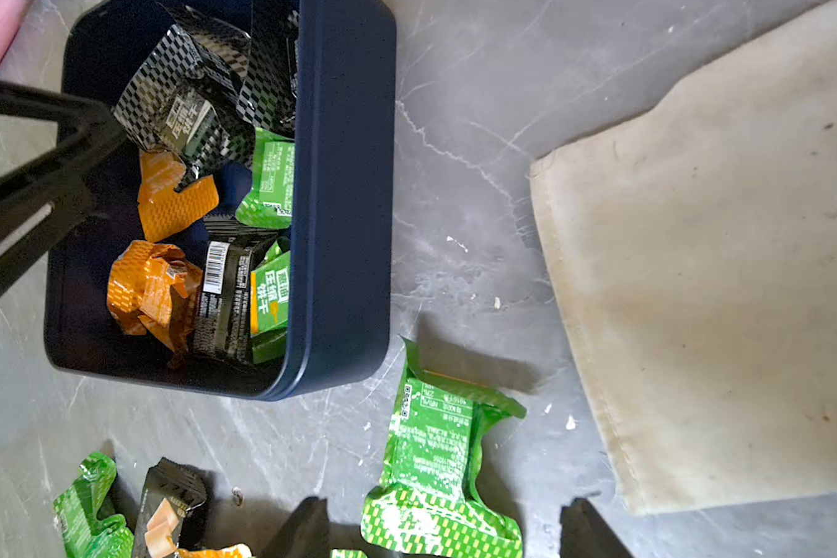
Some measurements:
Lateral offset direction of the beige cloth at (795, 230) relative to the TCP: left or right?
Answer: right
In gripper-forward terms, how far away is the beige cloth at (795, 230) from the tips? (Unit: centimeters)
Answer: 6.2 centimeters
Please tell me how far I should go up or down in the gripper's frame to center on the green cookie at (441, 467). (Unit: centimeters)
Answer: 4.8 centimeters down
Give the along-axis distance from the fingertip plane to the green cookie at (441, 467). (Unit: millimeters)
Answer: 56 millimeters
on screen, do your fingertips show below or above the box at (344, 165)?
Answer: below
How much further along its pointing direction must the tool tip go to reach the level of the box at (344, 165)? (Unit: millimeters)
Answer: 113 millimeters
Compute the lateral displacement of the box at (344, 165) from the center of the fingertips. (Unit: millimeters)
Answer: 40 millimeters to the left
